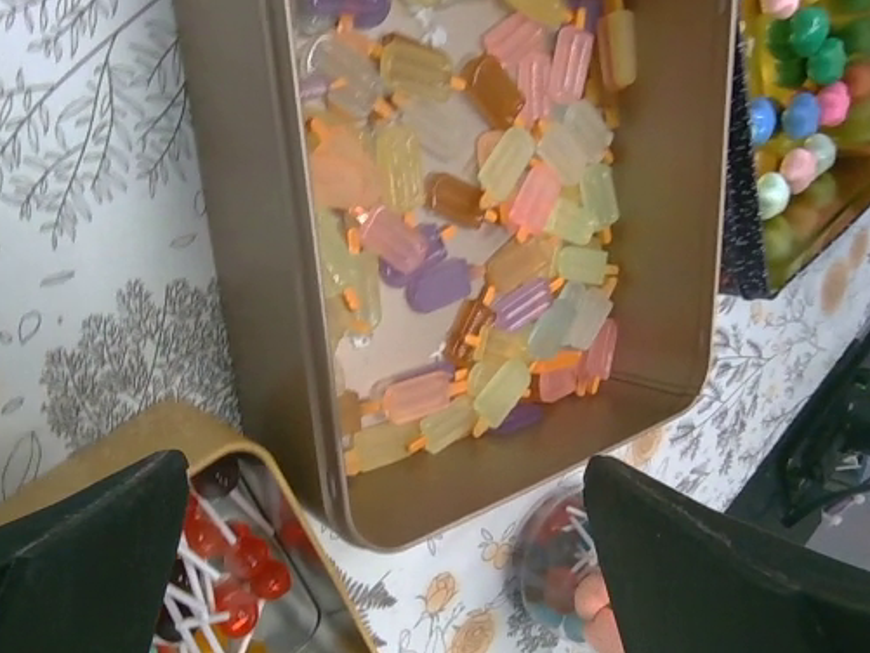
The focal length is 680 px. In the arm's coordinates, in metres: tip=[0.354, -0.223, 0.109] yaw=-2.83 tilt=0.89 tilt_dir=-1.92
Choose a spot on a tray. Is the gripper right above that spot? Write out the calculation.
Tray: pixel (233, 7)
Spot straight below the gripper: (219, 394)
Error right in the image ≈ -0.009 m (measured in the arm's xy plane; from this camera angle, the point appears right of the landing spot)
Error up in the image ≈ 0.104 m
Image right, in the arm's axes = (cos(yaw), sin(yaw)) = (cos(-2.83), sin(-2.83)) = (-0.952, -0.307)
Image up, in the arm's axes = (-sin(yaw), cos(yaw)) = (0.307, -0.952)
Move = error right × image right + error up × image up = -0.009 × (-0.952, -0.307) + 0.104 × (0.307, -0.952) = (0.040, -0.096) m
Goal = tip + move = (0.354, -0.223) + (0.040, -0.096) = (0.394, -0.319) m
Distance to move = √(0.040² + (-0.096)²) = 0.104 m
Lined up (within 0.02 m)? 0.104 ≥ 0.02, so no
